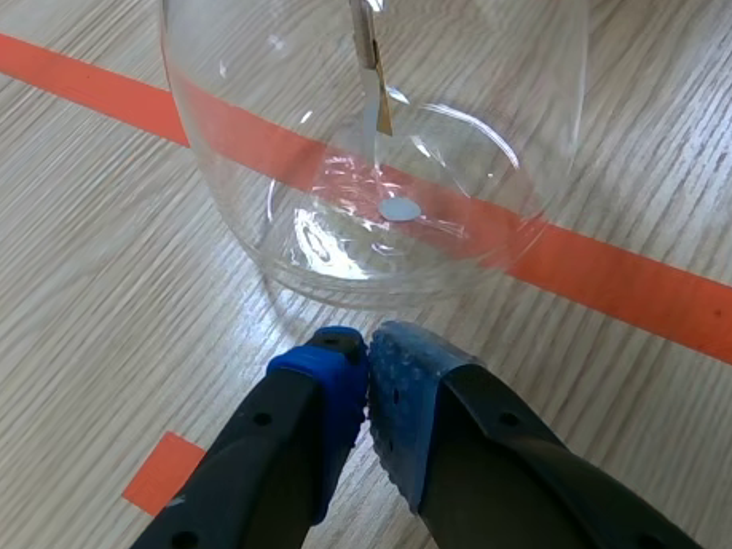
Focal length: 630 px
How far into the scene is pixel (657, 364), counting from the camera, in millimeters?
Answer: 146 mm
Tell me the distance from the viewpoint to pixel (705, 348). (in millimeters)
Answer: 147 mm
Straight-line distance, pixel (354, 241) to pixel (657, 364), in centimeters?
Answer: 8.4 cm
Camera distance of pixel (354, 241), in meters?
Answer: 0.182 m
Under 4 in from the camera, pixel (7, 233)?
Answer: no
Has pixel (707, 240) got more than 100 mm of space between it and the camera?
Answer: yes
